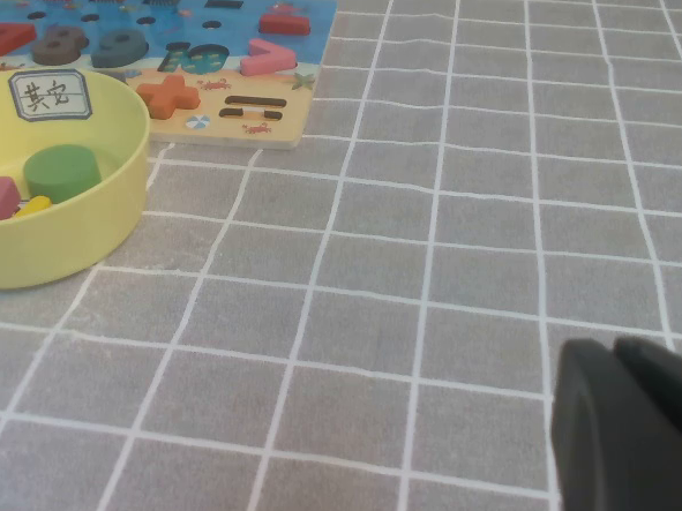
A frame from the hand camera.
Input: Camera-to-pixel (250,12) range?
[a] 18.8 inches [b] 9.0 inches
Output: [a]
Input: Pixel (254,267) is how far from the camera?
[a] 12.1 inches [b] 20.4 inches [c] 34.5 inches [d] 58.3 inches
Output: [a]
Input: I want the one farther from the camera, pixel (569,106) or pixel (390,22).
[a] pixel (390,22) [b] pixel (569,106)
Output: [a]
Input: How far back from pixel (542,410) is pixel (434,72) along the optical axis?
[a] 14.9 inches [b] 31.9 inches [c] 68.7 inches [d] 6.9 inches
Output: [d]
Input: How distant is pixel (192,465) from pixel (254,267)?
[a] 1.8 inches [b] 3.8 inches [c] 8.1 inches
Output: [b]
Input: What is the distance between the camera and pixel (192,465)?
[a] 9.4 inches [b] 5.3 inches [c] 3.0 inches [d] 16.6 inches
Output: [a]
